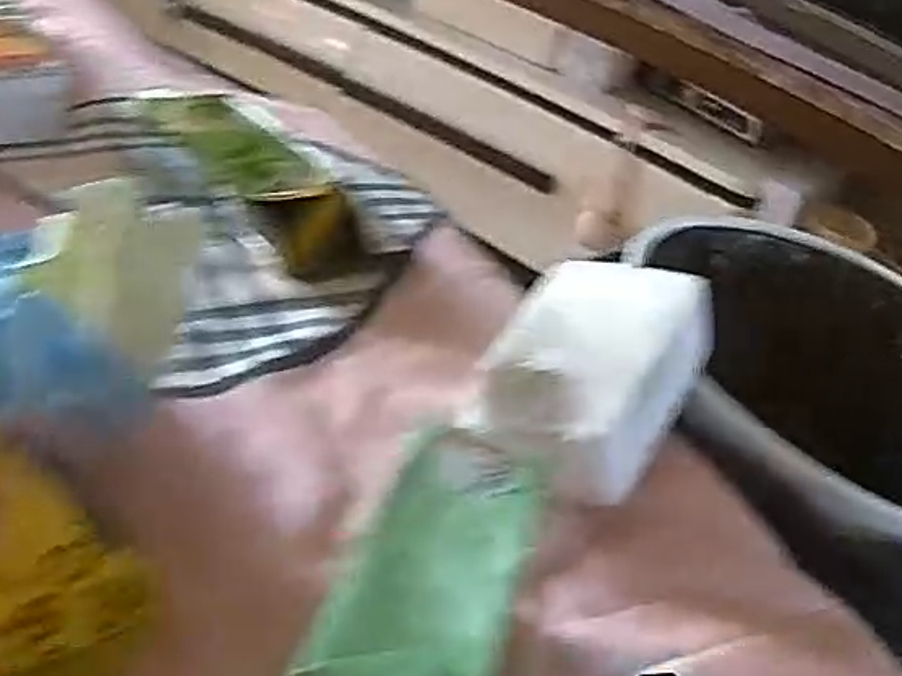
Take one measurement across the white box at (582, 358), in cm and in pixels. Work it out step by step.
True size ≈ 5.6 cm
Opposite edges: (514, 315), (676, 418)
Apparent size = √((676 − 514)² + (418 − 315)²) = 192 px
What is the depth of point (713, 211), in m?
1.073
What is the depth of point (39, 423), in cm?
20.7
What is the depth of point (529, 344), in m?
0.281
